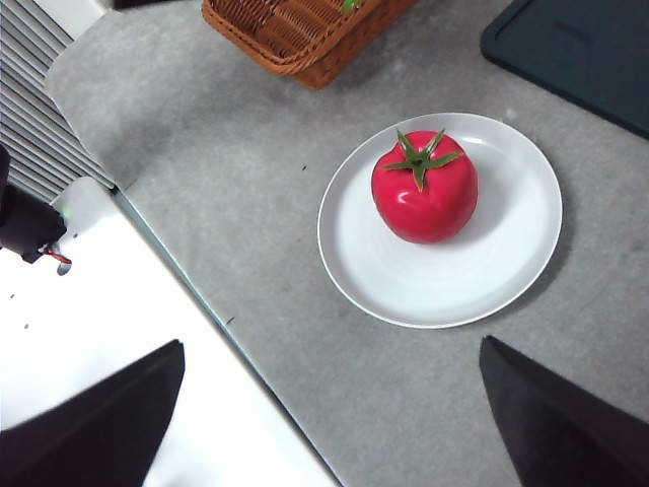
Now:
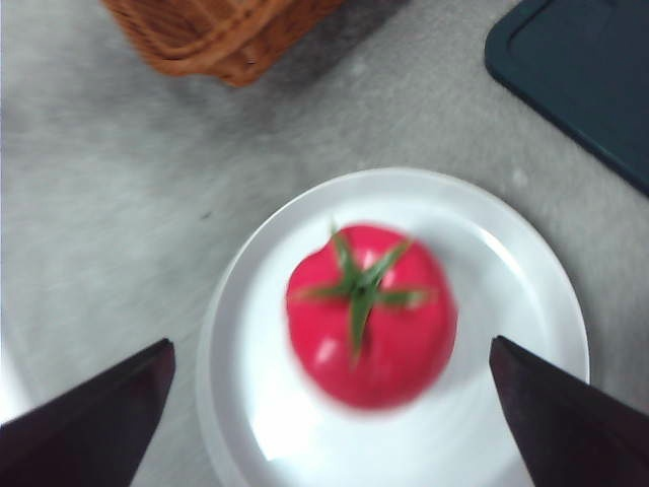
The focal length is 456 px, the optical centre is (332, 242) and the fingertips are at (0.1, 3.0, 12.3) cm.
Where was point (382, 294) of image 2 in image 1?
[432, 161]
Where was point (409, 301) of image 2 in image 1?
[447, 160]
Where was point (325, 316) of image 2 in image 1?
[399, 178]
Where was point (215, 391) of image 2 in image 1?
[328, 256]
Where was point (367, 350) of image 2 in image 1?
[427, 191]
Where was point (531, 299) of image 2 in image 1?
[526, 178]
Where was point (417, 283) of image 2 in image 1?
[450, 151]
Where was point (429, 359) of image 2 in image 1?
[462, 195]
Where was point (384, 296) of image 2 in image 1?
[432, 161]
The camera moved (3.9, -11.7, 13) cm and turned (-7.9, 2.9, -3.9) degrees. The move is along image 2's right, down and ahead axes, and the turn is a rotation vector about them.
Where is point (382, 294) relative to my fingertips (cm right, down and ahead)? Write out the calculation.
Match in image 1: (432, 161)
Lens distortion: small
With the camera's turn undone = (432, 161) rotated by (7.9, -2.9, 3.9) degrees = (419, 102)
Shift in y = 102 - 294 = -192 px
Pixels from centre = 102 - 242 = -140 px
Depth = (focal length × move down - pixels from centre × move ahead) / shift = (456 × (-11.7) - (-140) × 13) / (-192) = (-5335.2 - (-1820)) / (-192) = -3515.2 / (-192) = 18.3 cm
Right of the camera = (x - centre x) × depth / focal length = (382 - 332) × 18.3 / 456 = 2.0 cm
Down from the camera = (y - centre y) × depth / focal length = (294 - 242) × 18.3 / 456 = 2.1 cm
Offset = (right, down, depth) - fingertips = (2.0, 2.1, 18.3) - (0.1, 3.0, 12.3) = (1.9, -0.9, 6.0) cm
Is that point where the fingertips would close? no
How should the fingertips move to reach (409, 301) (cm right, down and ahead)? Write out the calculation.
Match in image 1: (447, 160)
Lens distortion: small
With the camera's turn undone = (447, 160) rotated by (7.9, -2.9, 3.9) degrees = (434, 102)
Shift in y = 102 - 301 = -199 px
Pixels from centre = 102 - 242 = -140 px
Depth = (focal length × move down - pixels from centre × move ahead) / shift = (456 × (-11.7) - (-140) × 13) / (-199) = (-5335.2 - (-1820)) / (-199) = -3515.2 / (-199) = 17.7 cm
Right of the camera = (x - centre x) × depth / focal length = (409 - 332) × 17.7 / 456 = 3.0 cm
Down from the camera = (y - centre y) × depth / focal length = (301 - 242) × 17.7 / 456 = 2.3 cm
Offset = (right, down, depth) - fingertips = (3.0, 2.3, 17.7) - (0.1, 3.0, 12.3) = (2.9, -0.7, 5.4) cm
Is that point where the fingertips would close? no
